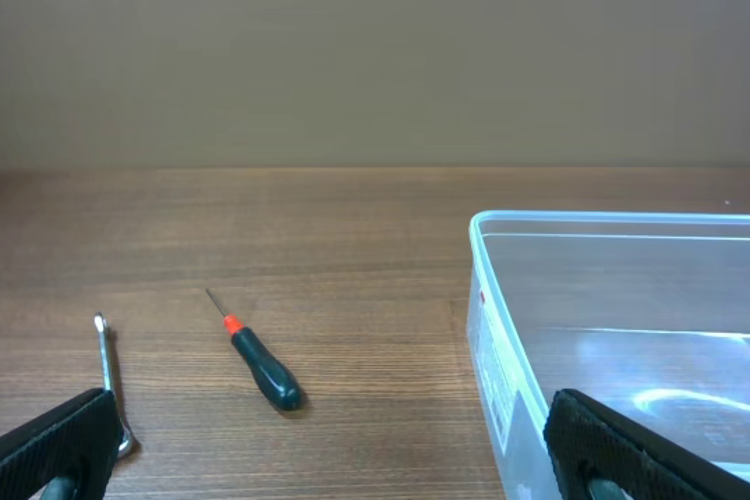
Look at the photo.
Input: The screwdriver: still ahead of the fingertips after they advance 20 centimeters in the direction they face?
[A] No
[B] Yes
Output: [A]
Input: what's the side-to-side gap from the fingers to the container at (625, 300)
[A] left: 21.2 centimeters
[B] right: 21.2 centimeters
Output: [B]
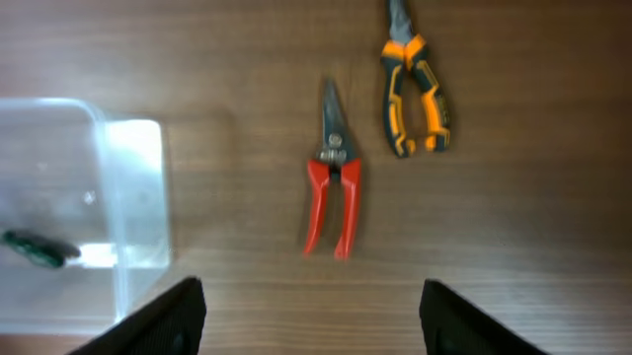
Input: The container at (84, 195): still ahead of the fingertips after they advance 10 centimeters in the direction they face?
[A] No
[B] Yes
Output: [B]
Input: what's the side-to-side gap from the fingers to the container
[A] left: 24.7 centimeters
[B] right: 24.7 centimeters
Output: [A]
